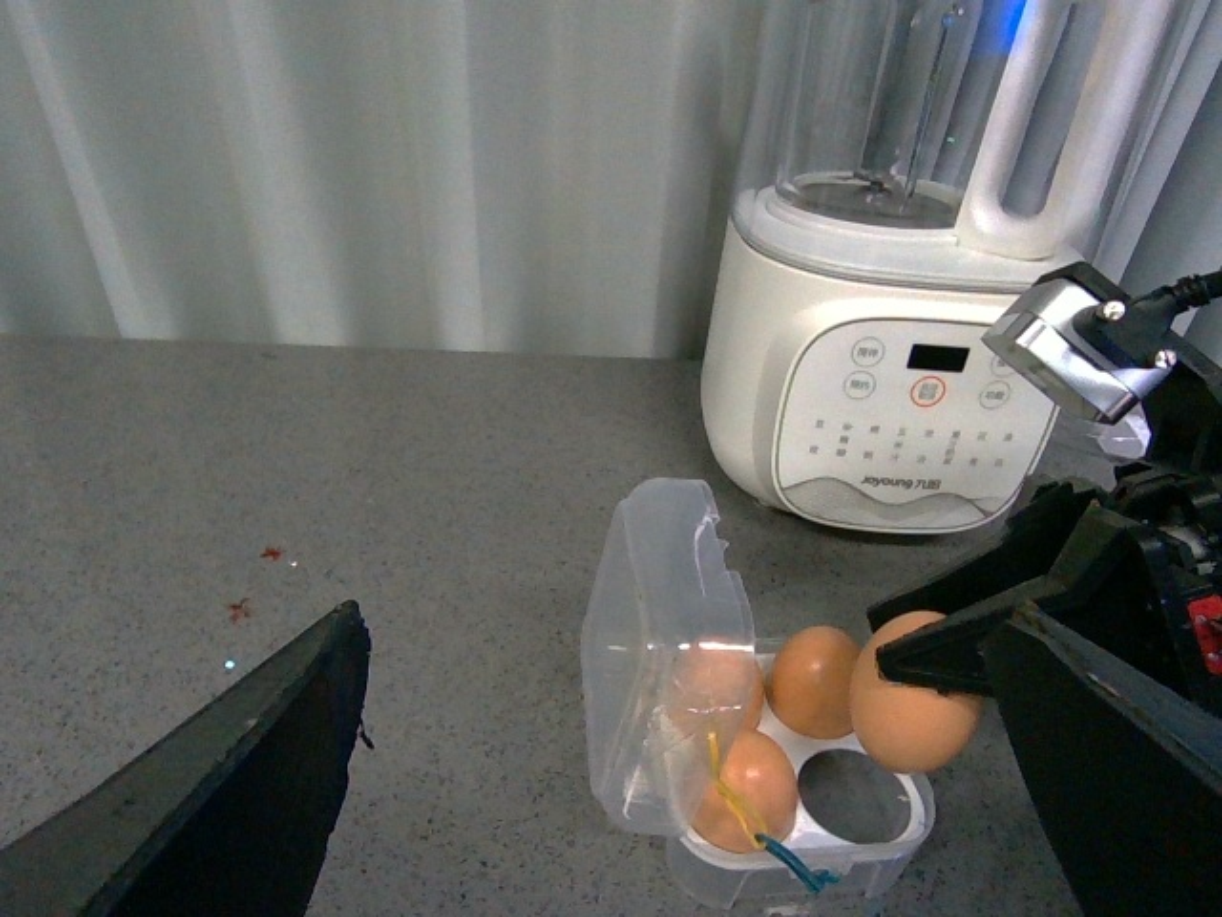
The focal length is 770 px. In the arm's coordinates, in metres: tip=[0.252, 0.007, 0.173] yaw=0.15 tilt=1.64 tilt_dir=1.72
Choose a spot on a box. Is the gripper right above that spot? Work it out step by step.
Box: pixel (638, 768)
Where the gripper would land: below the image
Offset right in the image ≈ 0.004 m
Offset up in the image ≈ 0.088 m
Image right, in the arm's axes = (cos(yaw), sin(yaw)) = (cos(0.15), sin(0.15)) = (0.989, 0.149)
Image up, in the arm's axes = (-sin(yaw), cos(yaw)) = (-0.149, 0.989)
Move = offset right × image right + offset up × image up = 0.004 × (0.989, 0.149) + 0.088 × (-0.149, 0.989) = (-0.009, 0.088) m
Target = tip + move = (0.252, 0.007) + (-0.009, 0.088) = (0.243, 0.095) m
Distance to move = √((-0.009)² + 0.088²) = 0.088 m
Lined up (within 0.02 m)? 0.088 ≥ 0.02, so no
